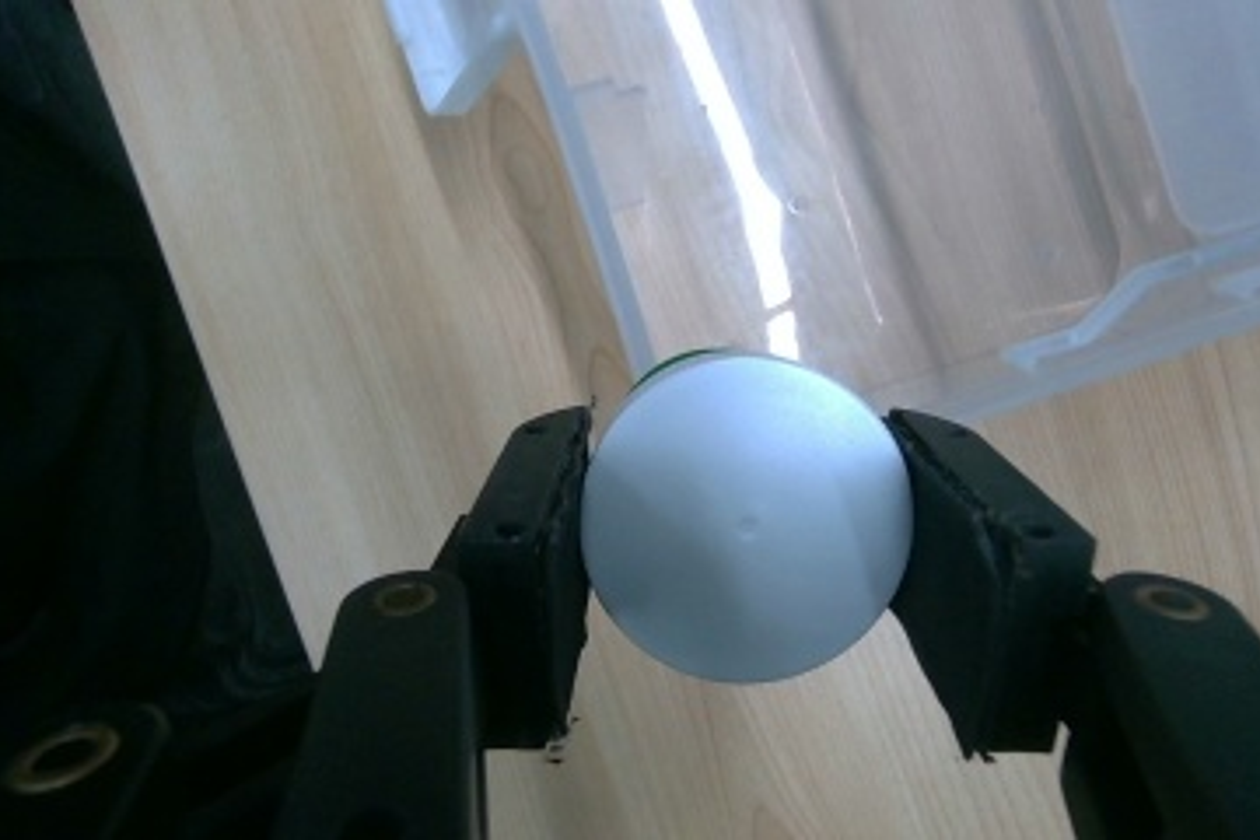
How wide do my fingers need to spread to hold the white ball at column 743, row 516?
About 3.9 centimetres.
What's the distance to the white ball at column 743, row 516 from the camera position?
8.9 centimetres from the camera.
